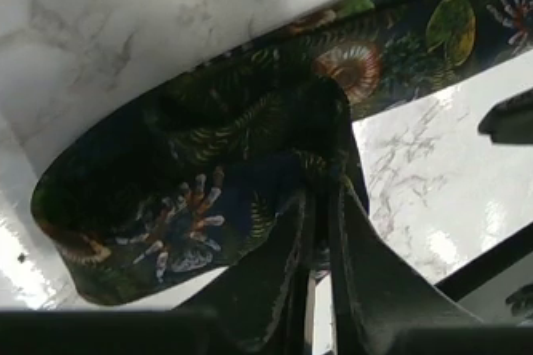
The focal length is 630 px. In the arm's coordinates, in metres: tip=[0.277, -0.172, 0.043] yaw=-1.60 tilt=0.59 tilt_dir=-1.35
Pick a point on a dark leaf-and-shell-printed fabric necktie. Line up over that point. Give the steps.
Dark leaf-and-shell-printed fabric necktie: pixel (178, 184)
Where the gripper would land: (290, 157)
Gap right in the image ≈ -0.028 m
Gap up in the image ≈ 0.008 m, ignoring height (the point only appears below the landing spot because of the viewpoint)
Image right, in the arm's axes = (cos(yaw), sin(yaw)) = (cos(-1.60), sin(-1.60)) = (-0.029, -1.000)
Image up, in the arm's axes = (-sin(yaw), cos(yaw)) = (1.000, -0.029)
Move = gap right × image right + gap up × image up = -0.028 × (-0.029, -1.000) + 0.008 × (1.000, -0.029) = (0.009, 0.028) m
Goal = tip + move = (0.277, -0.172) + (0.009, 0.028) = (0.286, -0.144) m
Distance to move = √(0.009² + 0.028²) = 0.029 m
Lined up already (within 0.02 m)? 0.029 ≥ 0.02, so no
